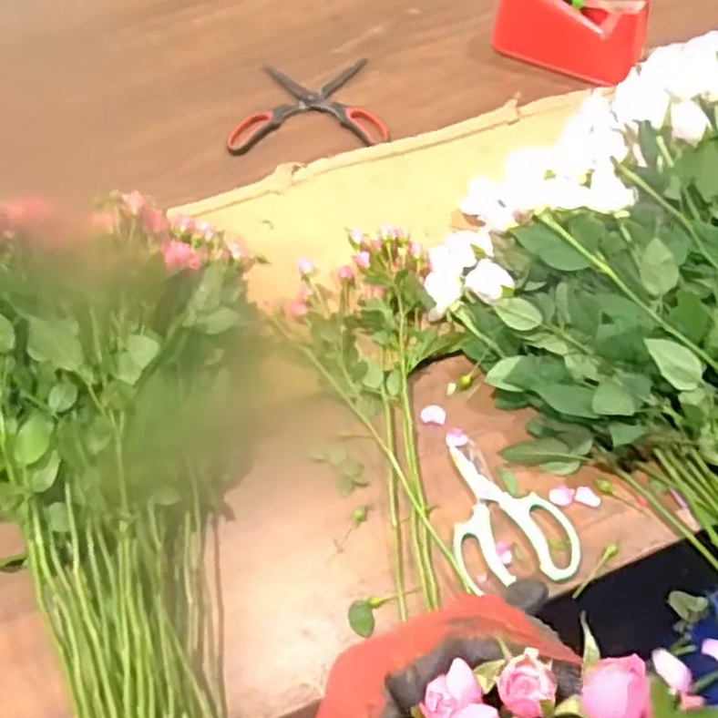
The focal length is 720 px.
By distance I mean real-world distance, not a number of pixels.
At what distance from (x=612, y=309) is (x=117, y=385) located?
465 mm

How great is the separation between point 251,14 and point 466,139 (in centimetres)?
47.3

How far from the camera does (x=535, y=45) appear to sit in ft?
3.315

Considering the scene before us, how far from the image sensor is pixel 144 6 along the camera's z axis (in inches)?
46.91

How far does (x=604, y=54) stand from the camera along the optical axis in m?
0.978

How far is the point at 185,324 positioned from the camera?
68.3cm

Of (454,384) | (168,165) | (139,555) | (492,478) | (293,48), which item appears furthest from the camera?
(293,48)

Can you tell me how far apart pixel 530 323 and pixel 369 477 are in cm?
22.0

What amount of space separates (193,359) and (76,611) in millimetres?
241

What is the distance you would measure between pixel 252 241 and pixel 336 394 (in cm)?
25.3

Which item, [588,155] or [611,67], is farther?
[611,67]

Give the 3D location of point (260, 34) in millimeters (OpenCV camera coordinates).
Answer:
(-155, -508, 1121)

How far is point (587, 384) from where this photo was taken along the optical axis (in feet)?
2.256

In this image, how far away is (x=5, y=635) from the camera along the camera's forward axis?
26.12 inches

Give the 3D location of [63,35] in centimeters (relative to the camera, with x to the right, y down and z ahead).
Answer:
(-49.6, -54.2, 120.3)

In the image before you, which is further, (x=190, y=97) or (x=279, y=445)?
(x=190, y=97)

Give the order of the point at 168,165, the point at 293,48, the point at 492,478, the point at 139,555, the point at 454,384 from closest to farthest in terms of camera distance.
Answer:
1. the point at 139,555
2. the point at 492,478
3. the point at 454,384
4. the point at 168,165
5. the point at 293,48

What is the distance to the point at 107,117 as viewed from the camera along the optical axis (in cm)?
107.2

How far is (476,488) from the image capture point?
2.244 feet

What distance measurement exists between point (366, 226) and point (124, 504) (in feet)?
1.457

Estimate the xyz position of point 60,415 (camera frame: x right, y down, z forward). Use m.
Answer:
(-0.267, 0.051, 0.642)

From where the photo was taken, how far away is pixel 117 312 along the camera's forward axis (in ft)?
2.153
